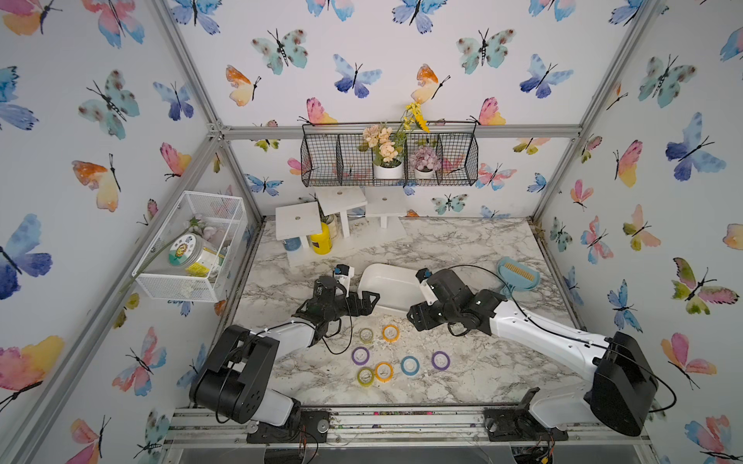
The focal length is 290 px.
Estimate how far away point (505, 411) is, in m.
0.772
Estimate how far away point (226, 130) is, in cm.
94.1
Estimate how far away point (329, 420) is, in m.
0.764
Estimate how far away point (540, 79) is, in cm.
86.1
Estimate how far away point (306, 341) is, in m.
0.640
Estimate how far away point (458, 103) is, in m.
0.916
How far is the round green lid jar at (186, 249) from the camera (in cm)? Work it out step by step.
Edge pixels: (168, 249), (205, 249)
True size ≈ 8.7 cm
Size in pixels = 205 - 168 = 37 px
Depth = focal length * true size / size in pixels = 290 * 8.7 / 37 = 68.2 cm
